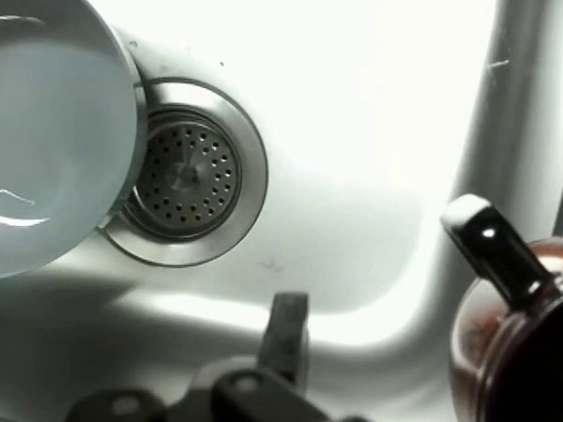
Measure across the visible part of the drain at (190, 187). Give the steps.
Physical size ≈ 11.3 cm
Edges: (168, 264), (219, 93)
Size in the image = √((219 - 168)² + (264 - 93)²) = 178 px
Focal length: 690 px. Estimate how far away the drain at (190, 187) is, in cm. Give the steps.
Distance = focal length · physical size / size in the image = 690 · 11.3 / 178 = 43.8 cm
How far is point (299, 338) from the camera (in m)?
0.14
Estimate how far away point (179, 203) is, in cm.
43.9
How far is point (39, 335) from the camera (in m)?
0.44
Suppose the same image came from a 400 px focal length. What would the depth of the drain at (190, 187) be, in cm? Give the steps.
Distance = focal length · physical size / size in the image = 400 · 11.3 / 178 = 25.4 cm
